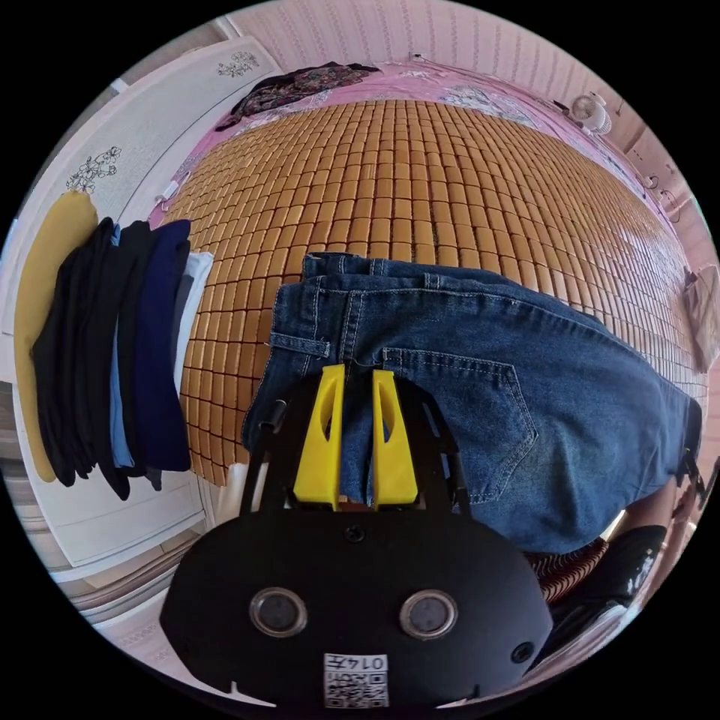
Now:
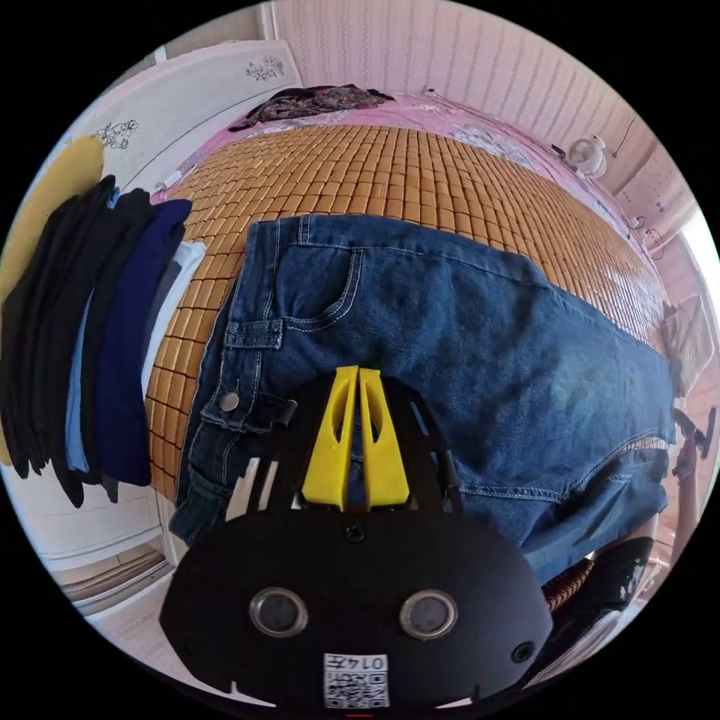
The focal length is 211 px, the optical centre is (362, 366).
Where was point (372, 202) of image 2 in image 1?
[362, 185]
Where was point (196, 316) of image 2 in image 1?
[214, 318]
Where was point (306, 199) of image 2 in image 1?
[298, 192]
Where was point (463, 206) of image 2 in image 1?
[457, 175]
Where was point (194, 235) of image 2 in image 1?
[200, 243]
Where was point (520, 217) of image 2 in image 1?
[520, 180]
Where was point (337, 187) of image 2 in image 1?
[327, 174]
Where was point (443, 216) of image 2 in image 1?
[435, 189]
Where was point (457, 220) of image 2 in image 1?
[451, 191]
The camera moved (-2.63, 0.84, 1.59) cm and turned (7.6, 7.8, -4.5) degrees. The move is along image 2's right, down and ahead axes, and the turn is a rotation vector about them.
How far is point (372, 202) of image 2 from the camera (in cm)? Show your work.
Match in image 1: (362, 185)
Lens distortion: too large to triangulate
Depth ≈ 21.9 cm
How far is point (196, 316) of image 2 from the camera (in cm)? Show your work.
Match in image 1: (214, 318)
Lens distortion: too large to triangulate
Depth ≈ 18.8 cm
